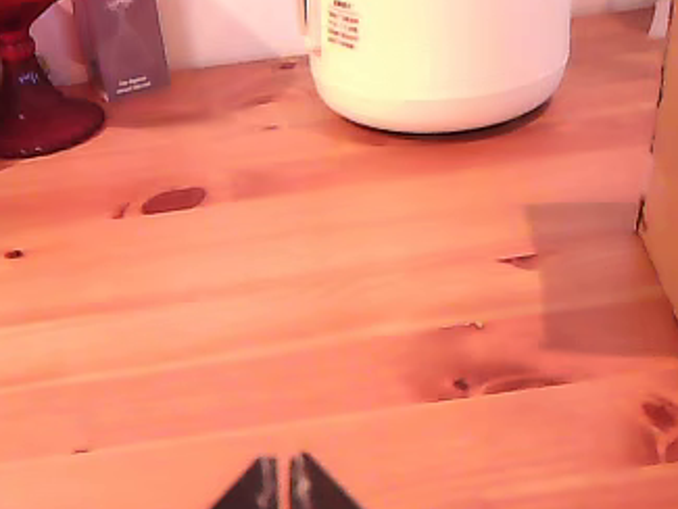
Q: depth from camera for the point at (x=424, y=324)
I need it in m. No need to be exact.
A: ~0.39 meters
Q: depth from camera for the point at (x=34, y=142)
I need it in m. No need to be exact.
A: ~0.58 meters
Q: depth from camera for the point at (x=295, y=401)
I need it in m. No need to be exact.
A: ~0.35 meters
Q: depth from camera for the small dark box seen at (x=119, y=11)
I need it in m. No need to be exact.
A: ~0.63 meters
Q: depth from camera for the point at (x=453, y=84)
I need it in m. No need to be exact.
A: ~0.54 meters
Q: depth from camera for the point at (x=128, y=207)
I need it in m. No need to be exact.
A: ~0.51 meters
